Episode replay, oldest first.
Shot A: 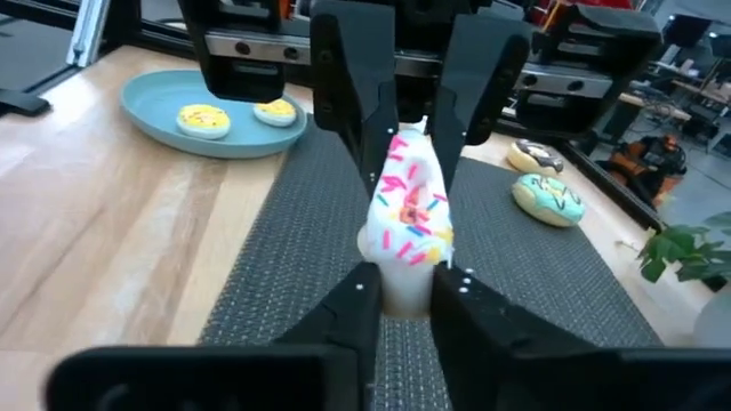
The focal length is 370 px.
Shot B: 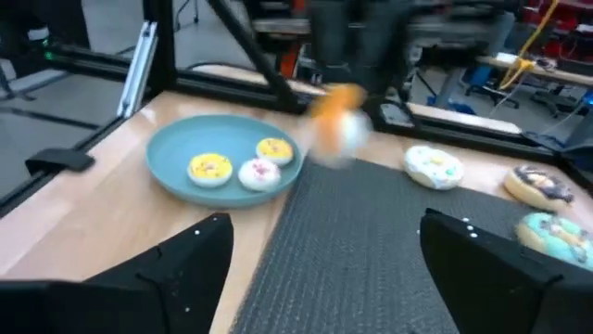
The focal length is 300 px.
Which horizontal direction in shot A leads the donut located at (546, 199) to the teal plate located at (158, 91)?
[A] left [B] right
A
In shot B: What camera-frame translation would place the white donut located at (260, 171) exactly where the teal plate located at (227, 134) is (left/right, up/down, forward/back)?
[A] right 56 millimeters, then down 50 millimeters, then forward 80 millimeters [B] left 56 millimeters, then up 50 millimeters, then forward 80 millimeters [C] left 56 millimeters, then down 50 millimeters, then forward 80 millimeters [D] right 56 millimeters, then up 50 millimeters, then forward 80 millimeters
B
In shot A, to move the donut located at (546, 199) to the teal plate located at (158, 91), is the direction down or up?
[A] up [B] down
A
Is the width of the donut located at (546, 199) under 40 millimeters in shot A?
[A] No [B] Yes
A
